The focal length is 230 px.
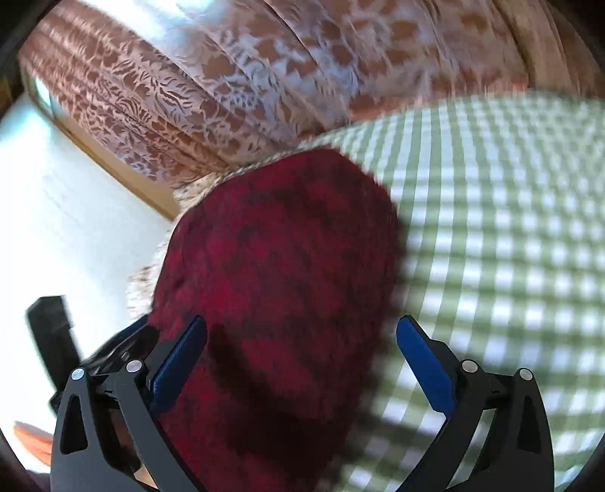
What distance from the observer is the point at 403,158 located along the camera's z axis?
0.861 feet

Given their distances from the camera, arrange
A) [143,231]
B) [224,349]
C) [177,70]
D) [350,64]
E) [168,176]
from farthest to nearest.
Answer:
[143,231], [168,176], [177,70], [350,64], [224,349]

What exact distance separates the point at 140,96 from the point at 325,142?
20.72 inches

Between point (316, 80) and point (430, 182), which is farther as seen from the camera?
point (316, 80)

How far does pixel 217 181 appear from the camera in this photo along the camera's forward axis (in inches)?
30.36

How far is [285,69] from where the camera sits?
0.33 meters

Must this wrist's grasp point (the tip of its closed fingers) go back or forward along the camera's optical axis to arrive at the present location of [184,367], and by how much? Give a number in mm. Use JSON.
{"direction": "back", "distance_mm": 49}

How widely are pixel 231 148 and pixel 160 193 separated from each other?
4.276 ft

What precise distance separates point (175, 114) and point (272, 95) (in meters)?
0.28

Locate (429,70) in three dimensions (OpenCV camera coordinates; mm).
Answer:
(214, -307, 258)

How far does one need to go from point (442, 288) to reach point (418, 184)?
0.12 m

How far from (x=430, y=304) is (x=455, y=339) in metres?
0.04

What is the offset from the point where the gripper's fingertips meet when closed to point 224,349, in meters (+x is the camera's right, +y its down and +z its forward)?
(-0.045, 0.017, -0.012)

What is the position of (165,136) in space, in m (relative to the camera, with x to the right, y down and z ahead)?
(-0.440, -0.375, 0.589)

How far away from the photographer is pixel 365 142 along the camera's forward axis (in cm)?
33.5

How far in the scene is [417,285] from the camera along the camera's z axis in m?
0.18

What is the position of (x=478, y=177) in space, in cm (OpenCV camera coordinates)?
(18.4, -7.9, 18.4)

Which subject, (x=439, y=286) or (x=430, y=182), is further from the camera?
(x=430, y=182)

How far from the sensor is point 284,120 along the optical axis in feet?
1.54

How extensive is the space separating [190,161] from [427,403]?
2.957 ft

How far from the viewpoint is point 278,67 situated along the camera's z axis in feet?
1.07

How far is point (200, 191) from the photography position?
88.6 cm

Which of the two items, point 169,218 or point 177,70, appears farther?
point 169,218

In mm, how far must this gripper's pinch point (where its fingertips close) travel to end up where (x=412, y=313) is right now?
94

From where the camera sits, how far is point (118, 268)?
4.378ft

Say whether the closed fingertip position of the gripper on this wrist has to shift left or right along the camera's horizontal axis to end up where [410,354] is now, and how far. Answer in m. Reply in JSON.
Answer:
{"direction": "right", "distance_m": 0.048}

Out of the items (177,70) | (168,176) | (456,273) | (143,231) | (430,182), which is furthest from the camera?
(143,231)
